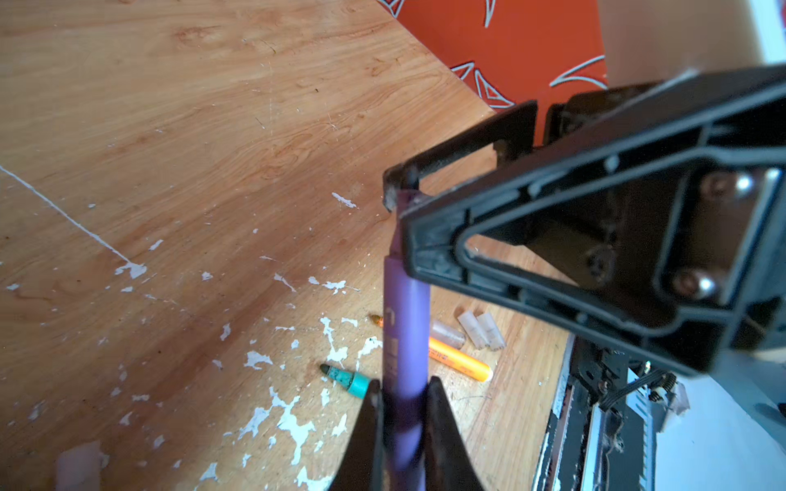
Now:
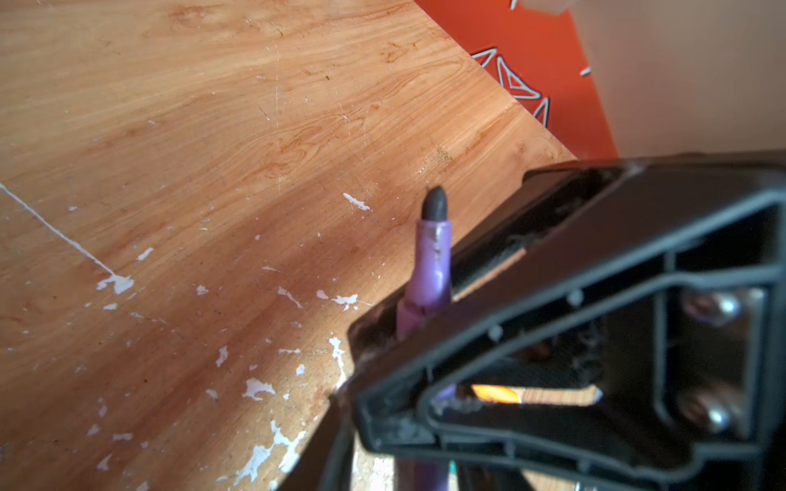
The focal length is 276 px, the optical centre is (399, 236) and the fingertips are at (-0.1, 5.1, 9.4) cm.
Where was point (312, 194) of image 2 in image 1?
[304, 193]
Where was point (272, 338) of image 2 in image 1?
[269, 318]
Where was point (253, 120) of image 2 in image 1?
[250, 128]
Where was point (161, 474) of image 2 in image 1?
[175, 429]
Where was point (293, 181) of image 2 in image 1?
[286, 181]
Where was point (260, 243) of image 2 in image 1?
[258, 236]
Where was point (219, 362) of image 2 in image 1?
[223, 337]
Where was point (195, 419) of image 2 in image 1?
[203, 384]
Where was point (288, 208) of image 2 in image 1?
[282, 205]
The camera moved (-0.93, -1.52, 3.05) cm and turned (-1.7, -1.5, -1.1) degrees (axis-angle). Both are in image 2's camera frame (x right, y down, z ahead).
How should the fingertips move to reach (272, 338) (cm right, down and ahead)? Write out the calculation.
Match in image 1: (269, 318)
Lens distortion: small
With the camera's turn undone = (269, 318) rotated by (1.7, 1.5, 1.1) degrees = (277, 306)
Shift in y = 306 − 338 = -32 px
Pixels from centre = 306 − 236 = 70 px
Depth = (focal length × move down − pixels from centre × move ahead) ÷ shift = (276 × (-1.52) − 70 × 3.05) ÷ (-32) = (-419.52 − 213.5) ÷ (-32) = -633.02 ÷ (-32) = 19.8 cm
Right of the camera ≈ -9.2 cm
Down from the camera ≈ 6.9 cm
From the fingertips = (right, down, depth) − fingertips = (-9.2, 6.9, 19.8) − (-0.1, 5.1, 9.4) = (-9.1, 1.8, 10.4) cm
Between the fingers? no
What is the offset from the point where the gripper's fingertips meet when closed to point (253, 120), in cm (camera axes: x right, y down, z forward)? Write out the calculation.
Match in image 1: (250, 128)
Lens distortion: small
With the camera's turn undone = (250, 128) rotated by (1.7, 1.5, 1.1) degrees = (260, 117)
Shift in x = 260 − 253 = 7 px, too small to triangulate
Depth by eye ≈ 26.4 cm
Right of the camera ≈ -14.0 cm
Down from the camera ≈ -10.4 cm
From the fingertips = (right, down, depth) − fingertips = (-14.0, -10.4, 26.4) − (-0.1, 5.1, 9.4) = (-13.9, -15.5, 17.0) cm
Between the fingers? no
